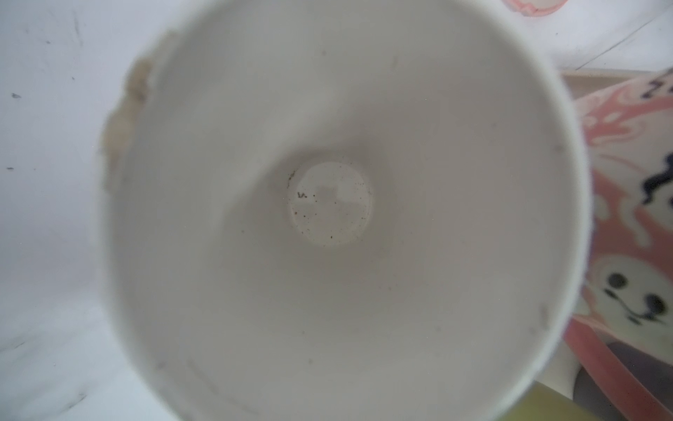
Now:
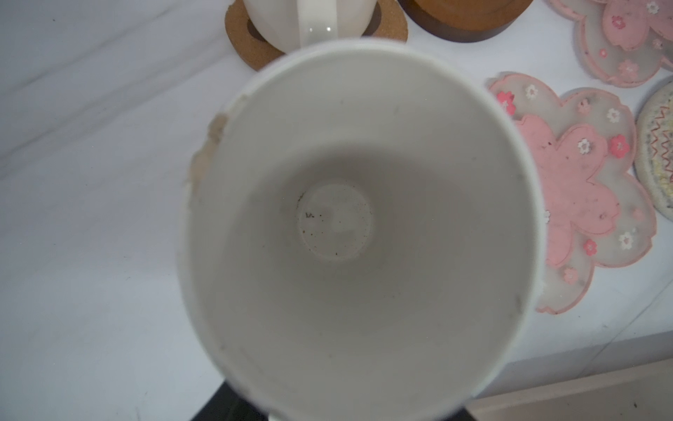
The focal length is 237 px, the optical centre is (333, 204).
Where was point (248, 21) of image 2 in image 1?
out of view
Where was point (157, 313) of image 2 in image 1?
out of view
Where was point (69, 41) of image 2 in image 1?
out of view
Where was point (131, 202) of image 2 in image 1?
out of view
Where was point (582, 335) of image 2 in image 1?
[557, 51]
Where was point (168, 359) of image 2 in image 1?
out of view
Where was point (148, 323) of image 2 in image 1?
out of view
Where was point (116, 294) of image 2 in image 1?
out of view
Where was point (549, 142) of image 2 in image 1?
out of view
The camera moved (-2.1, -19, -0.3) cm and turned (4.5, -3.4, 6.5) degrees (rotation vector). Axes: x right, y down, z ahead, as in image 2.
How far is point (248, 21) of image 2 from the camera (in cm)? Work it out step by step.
Match in image 1: out of view, so can't triangulate
Estimated depth: about 15.5 cm
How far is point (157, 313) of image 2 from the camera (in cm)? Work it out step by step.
Match in image 1: out of view, so can't triangulate
Estimated depth: about 14.9 cm
